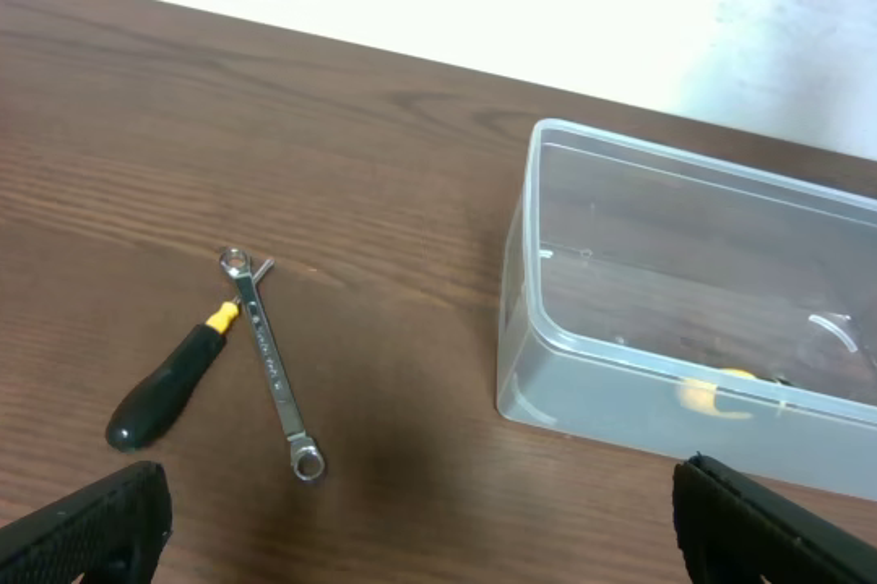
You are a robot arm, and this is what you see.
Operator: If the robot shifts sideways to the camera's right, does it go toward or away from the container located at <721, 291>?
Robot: toward
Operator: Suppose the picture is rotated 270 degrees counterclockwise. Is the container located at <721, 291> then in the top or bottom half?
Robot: bottom
